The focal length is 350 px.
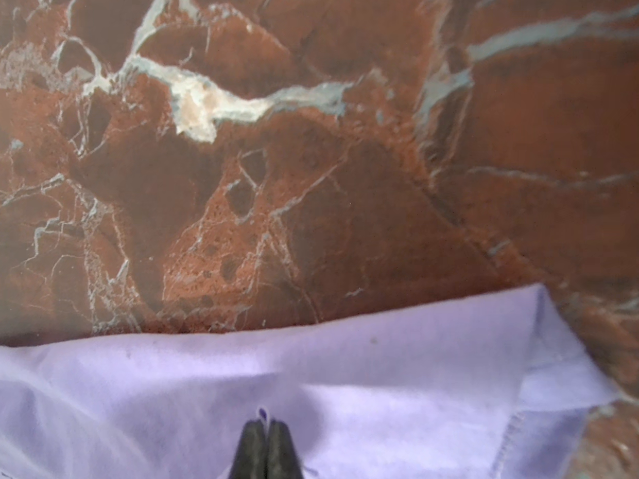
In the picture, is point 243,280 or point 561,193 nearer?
point 561,193

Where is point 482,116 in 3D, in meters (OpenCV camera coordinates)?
(0.041, -0.030, 0.099)

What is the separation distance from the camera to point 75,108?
0.134 m

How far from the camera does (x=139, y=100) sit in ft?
0.410

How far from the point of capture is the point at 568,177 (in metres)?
0.097

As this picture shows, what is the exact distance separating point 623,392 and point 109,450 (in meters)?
0.196

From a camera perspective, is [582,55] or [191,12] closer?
[582,55]

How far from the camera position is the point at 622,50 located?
0.297ft

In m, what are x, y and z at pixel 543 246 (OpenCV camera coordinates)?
(0.056, 0.002, 0.101)

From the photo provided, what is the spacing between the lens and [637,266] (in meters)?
0.097

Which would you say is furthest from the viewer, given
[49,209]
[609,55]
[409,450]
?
[49,209]

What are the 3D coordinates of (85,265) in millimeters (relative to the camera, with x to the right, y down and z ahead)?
(-111, 12, 148)

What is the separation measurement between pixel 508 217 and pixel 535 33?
42 mm

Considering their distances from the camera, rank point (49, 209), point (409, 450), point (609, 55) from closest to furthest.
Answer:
point (609, 55)
point (409, 450)
point (49, 209)

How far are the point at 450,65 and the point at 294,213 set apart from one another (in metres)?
0.058

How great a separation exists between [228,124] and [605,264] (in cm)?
11.1

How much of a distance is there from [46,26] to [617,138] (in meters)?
0.198

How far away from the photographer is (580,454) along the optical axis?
108 millimetres

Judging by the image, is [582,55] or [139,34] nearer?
[582,55]

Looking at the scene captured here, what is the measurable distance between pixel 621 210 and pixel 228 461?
14.7 cm

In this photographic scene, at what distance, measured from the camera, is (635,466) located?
4.14 inches

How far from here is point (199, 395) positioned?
133 millimetres

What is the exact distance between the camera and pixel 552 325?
0.097 m
